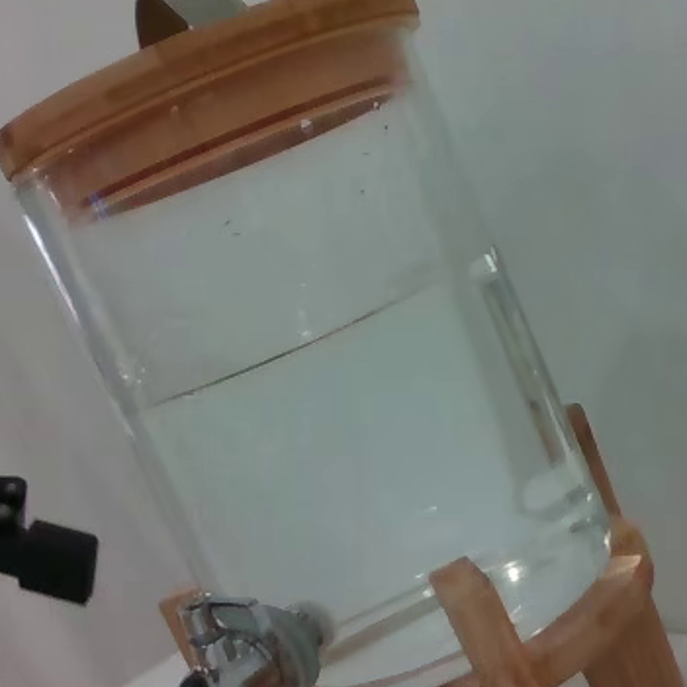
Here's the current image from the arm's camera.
The bamboo lid at (216, 96) gets reached by a sideways scan starting at the image centre if the scan goes which way, left or right?
1. left 2. right
1

If you stood in front of the camera, facing it, which way, left or right, would you turn your head to look straight at the wooden lid at (159, 77)?
1. right 2. left
1

To find the bamboo lid at (216, 96) in a copy of this photo flipped top-to-bottom, should you look on the right or left?
1. right 2. left
2

Pushing a blind up over this picture from the bottom, which disappears first: the faucet or the wooden lid at (159, 77)?
1. the wooden lid 2. the faucet
2

Treated as a south-up map, would the faucet lie to the north of the bamboo lid at (216, 96)?
1. no 2. yes
2

